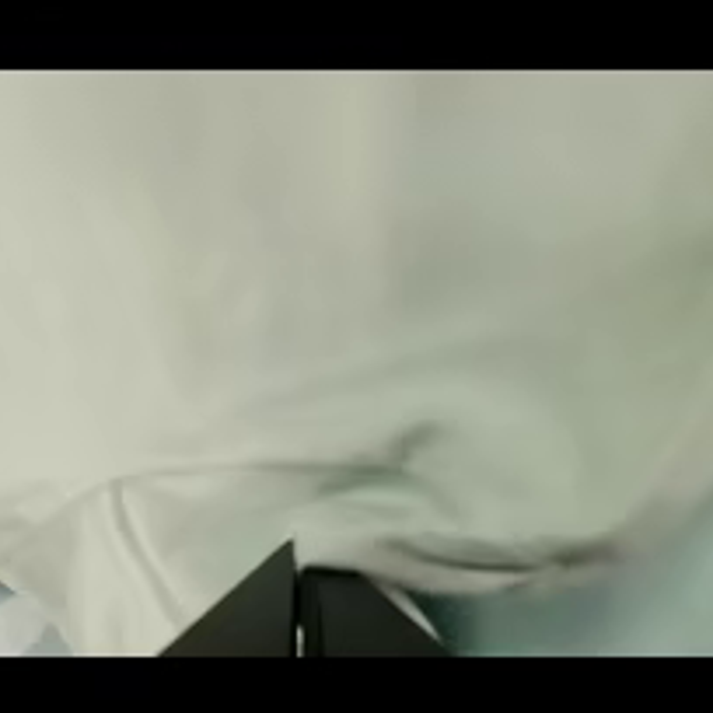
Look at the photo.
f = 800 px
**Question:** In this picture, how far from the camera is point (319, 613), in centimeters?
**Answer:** About 15.5 centimeters.

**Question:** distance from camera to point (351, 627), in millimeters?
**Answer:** About 141 millimeters.

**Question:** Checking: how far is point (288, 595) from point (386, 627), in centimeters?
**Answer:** About 2.5 centimeters.

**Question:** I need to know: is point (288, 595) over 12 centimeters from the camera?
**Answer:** Yes.

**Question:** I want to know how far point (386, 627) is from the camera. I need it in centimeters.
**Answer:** About 14.0 centimeters.

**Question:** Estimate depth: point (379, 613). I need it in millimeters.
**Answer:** About 147 millimeters.

